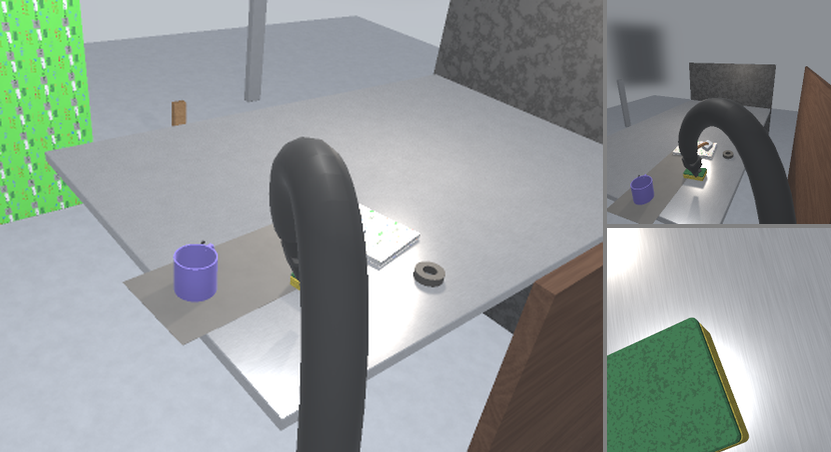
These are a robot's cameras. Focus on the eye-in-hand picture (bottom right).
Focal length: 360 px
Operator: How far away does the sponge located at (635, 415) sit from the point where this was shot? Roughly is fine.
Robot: Maybe 18 cm.
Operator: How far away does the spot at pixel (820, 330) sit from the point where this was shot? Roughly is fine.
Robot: Maybe 20 cm.
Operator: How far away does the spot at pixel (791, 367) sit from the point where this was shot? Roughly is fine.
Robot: Maybe 19 cm.
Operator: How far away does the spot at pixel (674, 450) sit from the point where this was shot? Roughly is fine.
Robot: Maybe 17 cm.
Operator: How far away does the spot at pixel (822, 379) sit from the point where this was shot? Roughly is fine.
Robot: Maybe 19 cm.
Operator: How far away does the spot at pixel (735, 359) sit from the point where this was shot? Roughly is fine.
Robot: Maybe 20 cm.
